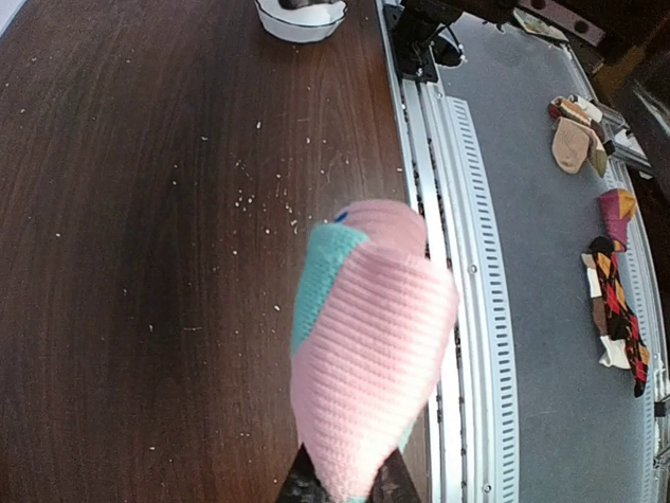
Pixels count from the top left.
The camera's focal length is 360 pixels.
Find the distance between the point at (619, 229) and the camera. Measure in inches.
Around 19.3 inches.
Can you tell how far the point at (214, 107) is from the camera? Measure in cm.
Around 41.1 centimetres.
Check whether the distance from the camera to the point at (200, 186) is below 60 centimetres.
Yes.
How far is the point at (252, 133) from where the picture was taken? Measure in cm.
Around 41.0 centimetres.
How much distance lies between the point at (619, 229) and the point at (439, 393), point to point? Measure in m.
Around 0.451 metres.
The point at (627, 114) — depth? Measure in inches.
Around 3.5 inches.
